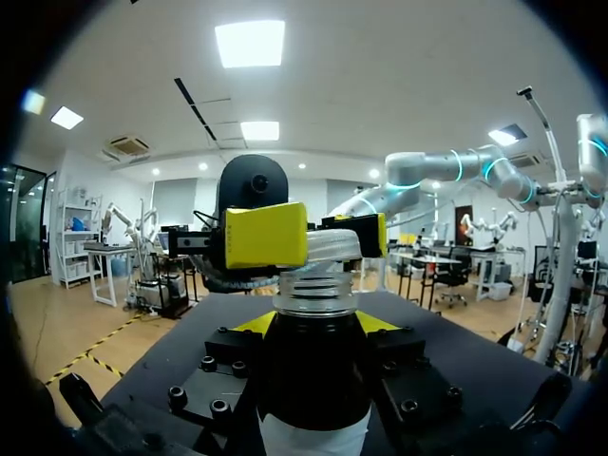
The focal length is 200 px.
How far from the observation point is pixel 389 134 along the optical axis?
2.497 m

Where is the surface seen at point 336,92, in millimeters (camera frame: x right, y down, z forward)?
(273, -1440, 1671)

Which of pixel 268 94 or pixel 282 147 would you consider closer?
pixel 268 94

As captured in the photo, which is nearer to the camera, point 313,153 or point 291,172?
point 313,153

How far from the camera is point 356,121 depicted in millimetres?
2229

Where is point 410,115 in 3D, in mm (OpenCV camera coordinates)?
(1226, -1444, 1915)

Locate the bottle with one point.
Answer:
(313, 381)

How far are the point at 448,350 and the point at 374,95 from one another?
2208mm

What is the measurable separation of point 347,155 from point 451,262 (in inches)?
95.24

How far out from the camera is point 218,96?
1.570m

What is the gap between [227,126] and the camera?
2231mm

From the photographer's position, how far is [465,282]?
233.9 centimetres

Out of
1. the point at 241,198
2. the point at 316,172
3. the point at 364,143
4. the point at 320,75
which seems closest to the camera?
the point at 241,198

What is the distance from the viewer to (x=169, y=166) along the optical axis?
3.030 metres

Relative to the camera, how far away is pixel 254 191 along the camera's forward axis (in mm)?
192

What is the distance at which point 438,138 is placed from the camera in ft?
7.678

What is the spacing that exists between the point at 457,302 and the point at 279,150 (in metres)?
3.968

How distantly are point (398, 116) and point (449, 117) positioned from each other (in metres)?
0.702
